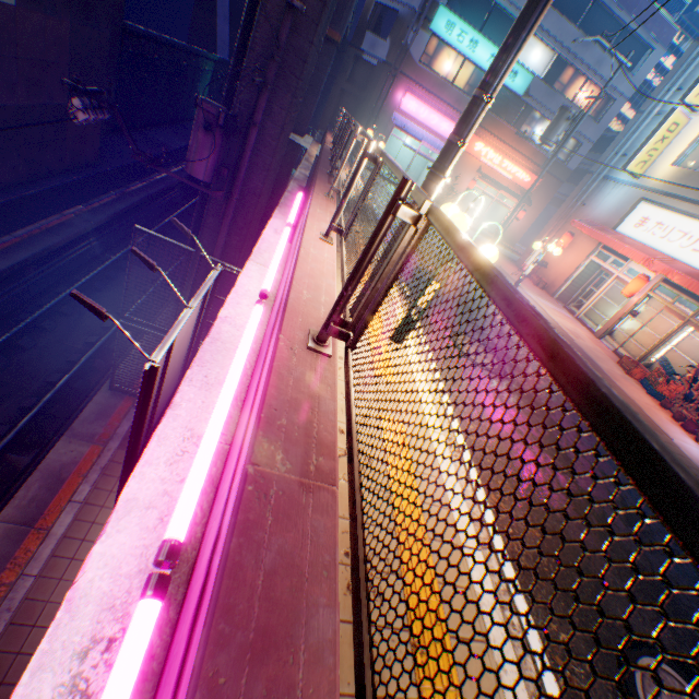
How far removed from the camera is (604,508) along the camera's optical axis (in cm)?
524

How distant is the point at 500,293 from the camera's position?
117 centimetres

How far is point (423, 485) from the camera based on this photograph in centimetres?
354

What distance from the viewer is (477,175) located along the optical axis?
90.1 ft

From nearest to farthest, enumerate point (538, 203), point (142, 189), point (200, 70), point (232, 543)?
point (232, 543), point (142, 189), point (538, 203), point (200, 70)

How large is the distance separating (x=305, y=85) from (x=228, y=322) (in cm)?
990

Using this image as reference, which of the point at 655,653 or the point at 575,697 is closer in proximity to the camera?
the point at 575,697

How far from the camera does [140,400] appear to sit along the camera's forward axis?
3.72 m

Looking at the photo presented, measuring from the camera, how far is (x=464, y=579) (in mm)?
2936

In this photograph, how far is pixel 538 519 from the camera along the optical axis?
4.33 m

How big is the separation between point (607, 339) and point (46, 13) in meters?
25.8

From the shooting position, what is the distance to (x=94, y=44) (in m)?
15.6

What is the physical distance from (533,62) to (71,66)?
26933mm

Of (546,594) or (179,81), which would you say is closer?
(546,594)

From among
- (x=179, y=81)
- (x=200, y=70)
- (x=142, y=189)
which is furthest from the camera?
(x=200, y=70)

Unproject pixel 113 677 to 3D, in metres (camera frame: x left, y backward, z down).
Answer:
(0.76, -1.12, 1.05)

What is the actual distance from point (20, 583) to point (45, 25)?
59.7ft

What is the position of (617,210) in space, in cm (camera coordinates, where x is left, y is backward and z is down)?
(-1244, -1622, -646)

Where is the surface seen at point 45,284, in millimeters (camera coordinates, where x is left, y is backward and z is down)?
(11042, -12688, -2359)

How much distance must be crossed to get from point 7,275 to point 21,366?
3325 millimetres

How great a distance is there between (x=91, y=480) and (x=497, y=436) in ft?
30.8

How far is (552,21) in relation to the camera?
22.1 m
